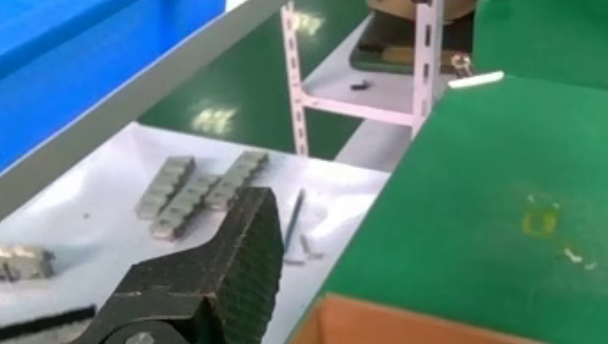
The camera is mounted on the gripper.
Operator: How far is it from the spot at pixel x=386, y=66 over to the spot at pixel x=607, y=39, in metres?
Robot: My estimate is 0.633 metres.
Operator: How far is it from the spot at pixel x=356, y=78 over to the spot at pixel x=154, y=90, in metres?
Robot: My estimate is 1.440 metres.
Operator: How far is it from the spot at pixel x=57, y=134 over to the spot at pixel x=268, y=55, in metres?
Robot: My estimate is 2.117 metres.
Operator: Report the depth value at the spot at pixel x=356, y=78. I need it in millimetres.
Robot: Depth: 1833 millimetres.
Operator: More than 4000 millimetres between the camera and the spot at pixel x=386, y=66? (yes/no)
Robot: No
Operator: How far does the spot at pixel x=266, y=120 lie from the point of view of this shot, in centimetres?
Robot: 215.4 centimetres, roughly.
